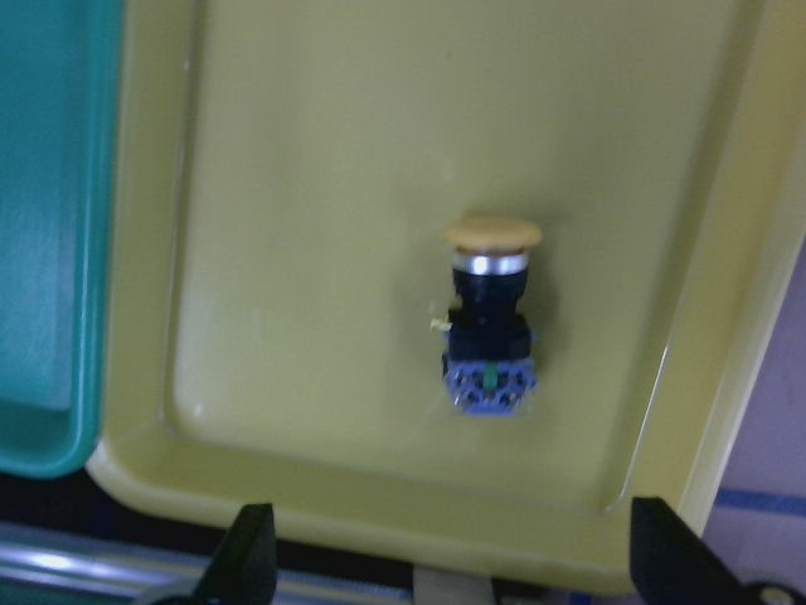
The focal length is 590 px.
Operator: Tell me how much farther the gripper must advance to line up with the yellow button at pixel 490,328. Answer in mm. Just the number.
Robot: 74
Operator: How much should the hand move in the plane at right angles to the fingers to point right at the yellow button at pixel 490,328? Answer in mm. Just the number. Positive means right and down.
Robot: +21, -40
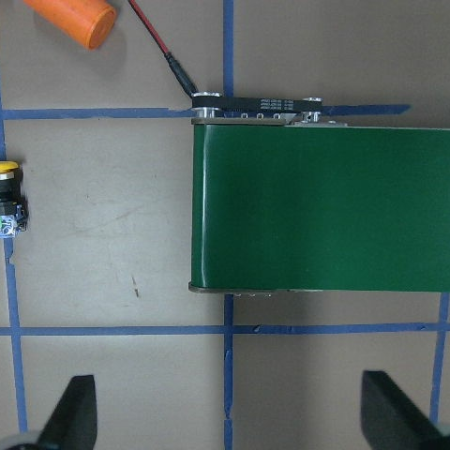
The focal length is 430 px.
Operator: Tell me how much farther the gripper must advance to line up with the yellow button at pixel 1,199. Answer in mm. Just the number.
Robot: 285
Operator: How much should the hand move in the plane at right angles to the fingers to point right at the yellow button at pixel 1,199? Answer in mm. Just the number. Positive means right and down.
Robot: -206, -53
